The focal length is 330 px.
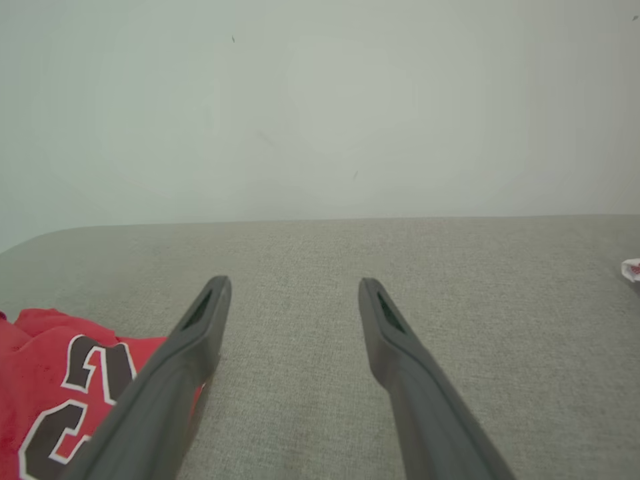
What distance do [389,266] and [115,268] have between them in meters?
0.304

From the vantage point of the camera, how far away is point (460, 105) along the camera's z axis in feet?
1.706

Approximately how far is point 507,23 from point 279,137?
378mm

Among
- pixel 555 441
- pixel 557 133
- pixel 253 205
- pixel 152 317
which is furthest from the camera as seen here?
pixel 253 205

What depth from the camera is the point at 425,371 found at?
0.075 m

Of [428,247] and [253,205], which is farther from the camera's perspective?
[253,205]

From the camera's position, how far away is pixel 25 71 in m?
0.627

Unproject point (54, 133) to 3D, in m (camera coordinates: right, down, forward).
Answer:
(-0.599, -0.241, 0.693)

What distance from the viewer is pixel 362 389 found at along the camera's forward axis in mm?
202

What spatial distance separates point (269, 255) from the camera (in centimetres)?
35.2

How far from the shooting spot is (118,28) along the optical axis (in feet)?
1.814

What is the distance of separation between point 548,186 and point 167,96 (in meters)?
0.687

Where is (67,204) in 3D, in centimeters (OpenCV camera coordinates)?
(-64.8, -9.1, 79.6)

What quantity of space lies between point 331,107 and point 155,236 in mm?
349

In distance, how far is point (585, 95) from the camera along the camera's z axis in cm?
48.1

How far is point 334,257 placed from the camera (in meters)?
0.334

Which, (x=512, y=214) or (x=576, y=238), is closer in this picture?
(x=576, y=238)

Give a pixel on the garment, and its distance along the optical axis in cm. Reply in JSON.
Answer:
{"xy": [6, 386], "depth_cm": 18.0}
